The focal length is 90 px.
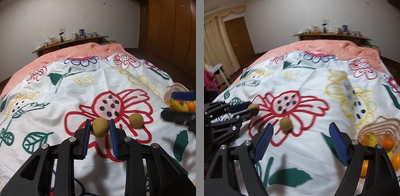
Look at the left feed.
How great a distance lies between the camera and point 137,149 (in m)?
0.062

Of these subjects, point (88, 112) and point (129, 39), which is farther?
point (129, 39)

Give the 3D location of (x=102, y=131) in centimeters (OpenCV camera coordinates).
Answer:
(0.5, 4.2, 11.1)

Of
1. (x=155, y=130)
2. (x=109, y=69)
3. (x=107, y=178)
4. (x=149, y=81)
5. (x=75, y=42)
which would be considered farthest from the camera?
(x=75, y=42)

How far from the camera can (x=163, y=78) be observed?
1.334ft

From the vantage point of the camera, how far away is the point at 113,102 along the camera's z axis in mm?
212

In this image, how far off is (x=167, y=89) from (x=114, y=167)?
1.041 feet

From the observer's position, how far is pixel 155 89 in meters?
0.356

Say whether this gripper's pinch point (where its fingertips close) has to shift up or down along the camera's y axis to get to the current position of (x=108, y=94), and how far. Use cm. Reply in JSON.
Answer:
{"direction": "up", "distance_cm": 4.5}

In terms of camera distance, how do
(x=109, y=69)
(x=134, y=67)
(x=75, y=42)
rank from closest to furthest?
(x=109, y=69), (x=134, y=67), (x=75, y=42)

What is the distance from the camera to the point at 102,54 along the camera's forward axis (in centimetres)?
67.5

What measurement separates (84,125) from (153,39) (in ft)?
7.909

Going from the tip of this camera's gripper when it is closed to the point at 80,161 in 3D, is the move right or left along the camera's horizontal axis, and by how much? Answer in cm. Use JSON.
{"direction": "left", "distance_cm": 2.9}

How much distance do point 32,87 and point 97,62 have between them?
0.377 m

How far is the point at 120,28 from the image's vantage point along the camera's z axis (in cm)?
233.9

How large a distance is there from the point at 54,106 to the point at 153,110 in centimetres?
22.3

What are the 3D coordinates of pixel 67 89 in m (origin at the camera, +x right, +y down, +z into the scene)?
(-0.082, -0.023, 0.240)

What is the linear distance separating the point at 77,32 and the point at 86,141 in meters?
2.856

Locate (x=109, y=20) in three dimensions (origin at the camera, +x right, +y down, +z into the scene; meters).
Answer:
(0.330, -2.372, 2.081)

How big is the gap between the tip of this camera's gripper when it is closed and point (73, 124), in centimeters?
6.0

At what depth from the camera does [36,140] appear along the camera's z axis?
0.125 metres

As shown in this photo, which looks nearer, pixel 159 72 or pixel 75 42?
pixel 159 72

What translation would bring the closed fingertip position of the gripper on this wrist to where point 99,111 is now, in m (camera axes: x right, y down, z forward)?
(0.002, -0.008, 0.062)

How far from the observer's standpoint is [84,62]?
17.37 inches

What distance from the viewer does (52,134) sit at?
0.475ft

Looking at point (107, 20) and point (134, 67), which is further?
point (107, 20)

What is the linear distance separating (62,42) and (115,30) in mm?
1703
